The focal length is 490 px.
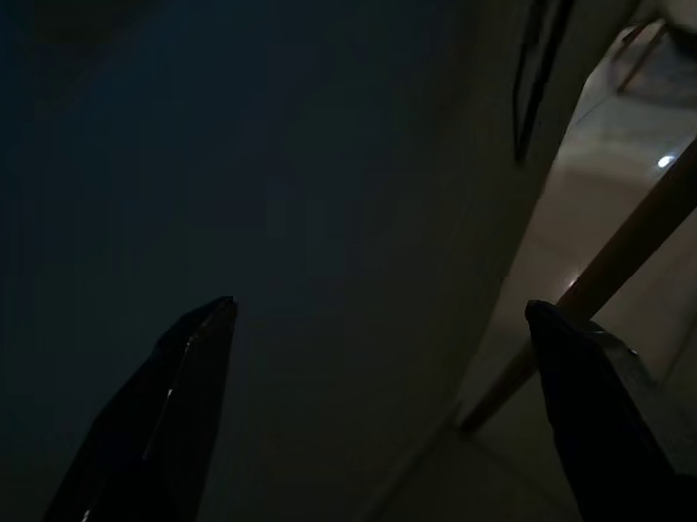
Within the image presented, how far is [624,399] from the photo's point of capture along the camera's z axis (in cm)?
7.5

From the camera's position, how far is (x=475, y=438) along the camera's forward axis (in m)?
0.878

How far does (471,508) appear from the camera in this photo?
2.755 ft

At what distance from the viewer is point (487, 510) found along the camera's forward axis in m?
0.841

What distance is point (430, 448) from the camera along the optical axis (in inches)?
33.70

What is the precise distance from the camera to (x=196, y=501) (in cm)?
8.1

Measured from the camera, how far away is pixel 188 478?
79mm
